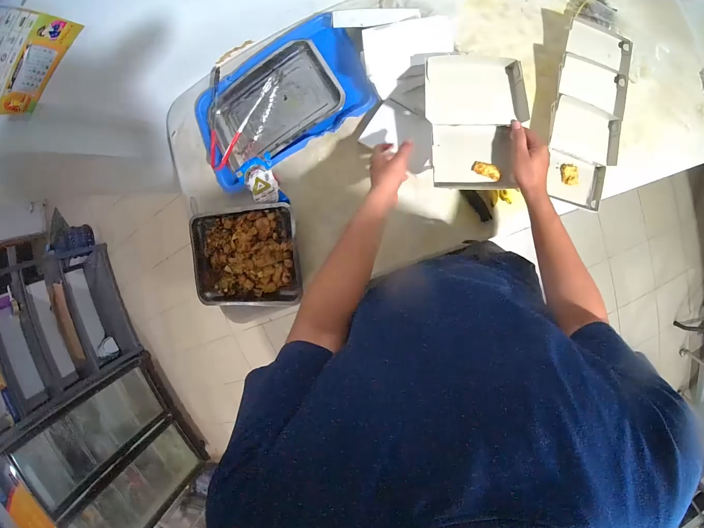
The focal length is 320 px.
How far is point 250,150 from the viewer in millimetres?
790

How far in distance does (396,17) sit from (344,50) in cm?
15.1

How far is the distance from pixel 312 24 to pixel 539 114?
1.994 ft

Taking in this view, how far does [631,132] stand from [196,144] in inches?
46.12

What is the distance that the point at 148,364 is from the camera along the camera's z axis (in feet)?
6.179

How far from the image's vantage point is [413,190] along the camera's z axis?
73.0cm

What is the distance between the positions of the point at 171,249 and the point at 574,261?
5.992ft

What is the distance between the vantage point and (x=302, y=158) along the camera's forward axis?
74.8 cm

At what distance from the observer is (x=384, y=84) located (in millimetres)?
564

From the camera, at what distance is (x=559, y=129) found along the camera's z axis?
0.542 meters

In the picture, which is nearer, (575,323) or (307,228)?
(575,323)

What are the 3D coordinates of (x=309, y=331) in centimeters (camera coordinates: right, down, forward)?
(-5.7, 8.7, 40.5)

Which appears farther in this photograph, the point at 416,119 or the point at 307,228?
the point at 307,228

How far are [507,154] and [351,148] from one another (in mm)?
361

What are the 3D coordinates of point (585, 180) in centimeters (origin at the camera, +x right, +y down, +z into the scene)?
(54.4, -20.5, 58.9)

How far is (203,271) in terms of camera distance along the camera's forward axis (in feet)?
2.769

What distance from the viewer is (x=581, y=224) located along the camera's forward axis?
123.1cm

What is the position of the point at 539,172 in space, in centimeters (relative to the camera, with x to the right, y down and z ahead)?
(30.5, -15.4, 44.6)

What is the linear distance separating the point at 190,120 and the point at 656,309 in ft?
7.232

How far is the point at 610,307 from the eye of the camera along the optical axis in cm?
121.8
